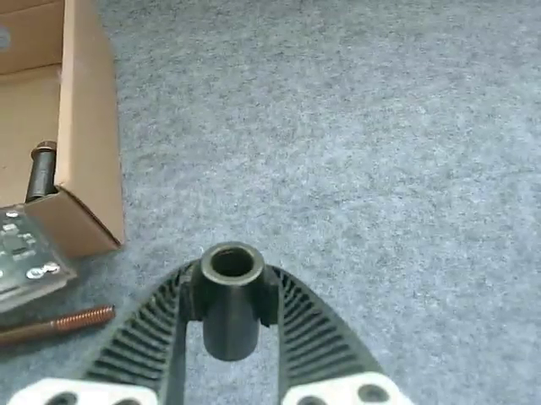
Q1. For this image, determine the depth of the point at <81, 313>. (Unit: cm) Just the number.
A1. 19.3

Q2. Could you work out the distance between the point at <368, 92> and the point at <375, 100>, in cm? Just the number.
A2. 0.9

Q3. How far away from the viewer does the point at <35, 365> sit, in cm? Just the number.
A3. 18.8

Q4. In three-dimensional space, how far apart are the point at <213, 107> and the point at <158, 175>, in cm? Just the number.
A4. 6.4

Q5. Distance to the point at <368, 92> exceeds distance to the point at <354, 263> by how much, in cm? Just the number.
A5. 6.2

